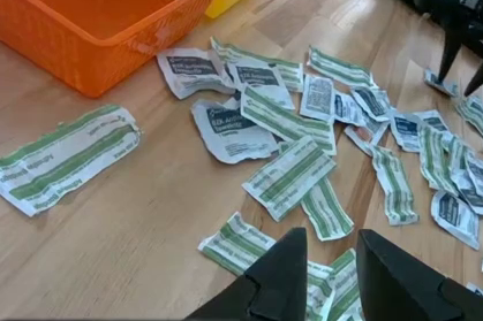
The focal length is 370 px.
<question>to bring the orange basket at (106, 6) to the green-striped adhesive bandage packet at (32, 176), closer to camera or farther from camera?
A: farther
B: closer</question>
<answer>B: closer</answer>
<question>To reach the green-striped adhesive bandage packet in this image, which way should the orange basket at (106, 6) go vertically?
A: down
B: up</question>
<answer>A: down</answer>
